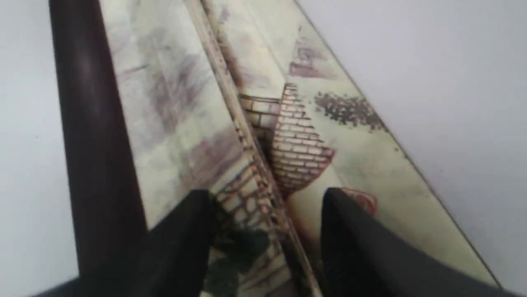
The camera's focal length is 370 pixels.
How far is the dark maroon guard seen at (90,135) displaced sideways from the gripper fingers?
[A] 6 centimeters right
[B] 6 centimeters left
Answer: B
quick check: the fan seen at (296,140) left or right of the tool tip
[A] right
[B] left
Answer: A
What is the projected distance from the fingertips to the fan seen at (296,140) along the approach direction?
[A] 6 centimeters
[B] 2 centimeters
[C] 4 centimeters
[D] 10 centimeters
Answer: B
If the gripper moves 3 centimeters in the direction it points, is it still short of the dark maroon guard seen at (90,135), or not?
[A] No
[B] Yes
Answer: A
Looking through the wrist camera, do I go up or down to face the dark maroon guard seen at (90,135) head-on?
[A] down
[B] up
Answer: B
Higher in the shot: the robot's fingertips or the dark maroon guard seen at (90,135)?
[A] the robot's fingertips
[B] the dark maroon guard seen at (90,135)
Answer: B
